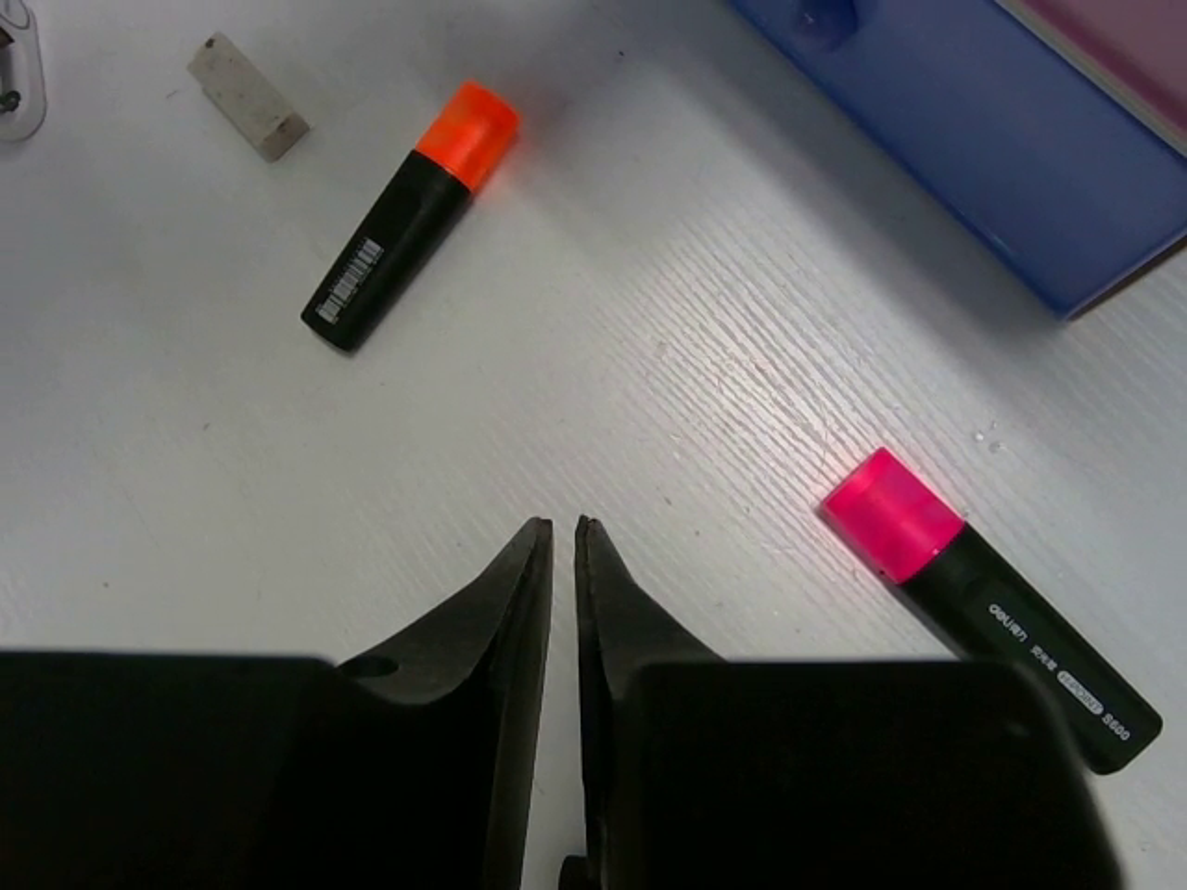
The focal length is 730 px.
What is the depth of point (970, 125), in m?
0.20
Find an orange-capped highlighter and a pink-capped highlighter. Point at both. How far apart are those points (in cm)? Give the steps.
Orange-capped highlighter: pixel (464, 147), depth: about 25.4 cm
Pink-capped highlighter: pixel (883, 510), depth: about 20.9 cm
Difference across the image: about 17.9 cm
Depth difference = 25.4 - 20.9 = 4.5 cm
Straight-line distance = sqrt(difference across the image^2 + depth difference^2) = sqrt(17.9^2 + 4.5^2) = 18.5 cm
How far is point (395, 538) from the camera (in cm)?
25.2
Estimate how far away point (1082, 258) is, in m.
0.20
